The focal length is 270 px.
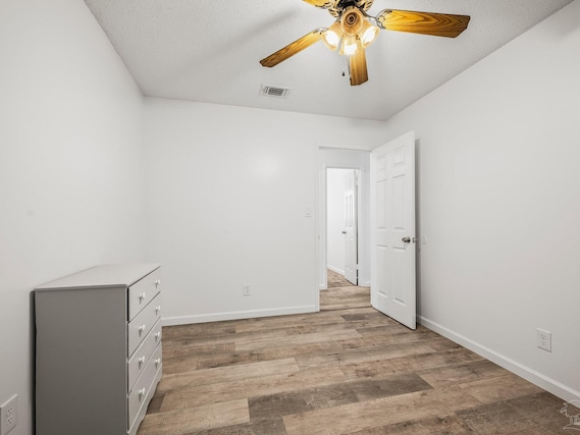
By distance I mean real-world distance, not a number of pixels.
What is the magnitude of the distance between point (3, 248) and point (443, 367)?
2.82 meters

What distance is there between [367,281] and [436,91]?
126 inches

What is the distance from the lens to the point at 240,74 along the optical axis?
101 inches

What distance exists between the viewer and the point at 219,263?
10.5ft

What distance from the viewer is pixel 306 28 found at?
1.92 meters

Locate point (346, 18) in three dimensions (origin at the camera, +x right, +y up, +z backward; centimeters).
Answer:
(30, 107, -146)

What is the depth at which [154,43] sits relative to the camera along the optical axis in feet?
6.98

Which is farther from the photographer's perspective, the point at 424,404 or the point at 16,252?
the point at 424,404

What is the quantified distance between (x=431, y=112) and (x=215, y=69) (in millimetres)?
2248

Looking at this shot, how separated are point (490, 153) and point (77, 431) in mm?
3253

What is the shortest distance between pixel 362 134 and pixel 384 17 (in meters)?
2.29

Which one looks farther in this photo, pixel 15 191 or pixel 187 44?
pixel 187 44

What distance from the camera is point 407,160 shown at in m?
2.97

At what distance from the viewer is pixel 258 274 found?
130 inches

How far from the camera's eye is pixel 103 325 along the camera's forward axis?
1330mm

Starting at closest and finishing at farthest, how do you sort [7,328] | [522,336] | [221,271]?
[7,328] → [522,336] → [221,271]

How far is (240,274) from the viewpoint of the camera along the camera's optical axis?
10.7 feet

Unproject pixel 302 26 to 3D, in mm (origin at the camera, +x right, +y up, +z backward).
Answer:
(87, 1337, -1910)

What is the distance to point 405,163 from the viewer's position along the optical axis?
9.84 ft

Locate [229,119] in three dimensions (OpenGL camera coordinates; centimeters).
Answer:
(-71, 116, -325)

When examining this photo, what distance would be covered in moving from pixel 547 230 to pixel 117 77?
3.47 metres

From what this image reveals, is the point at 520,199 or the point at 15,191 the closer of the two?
the point at 15,191

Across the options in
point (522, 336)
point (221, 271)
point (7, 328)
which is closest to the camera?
point (7, 328)
